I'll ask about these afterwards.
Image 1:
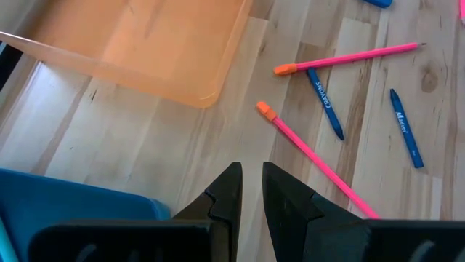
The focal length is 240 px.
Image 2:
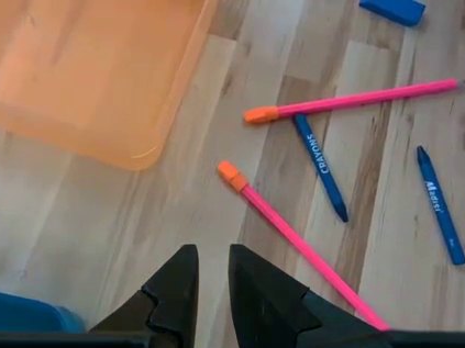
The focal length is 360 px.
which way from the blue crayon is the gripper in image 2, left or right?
Left.

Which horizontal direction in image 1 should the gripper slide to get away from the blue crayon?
Left.

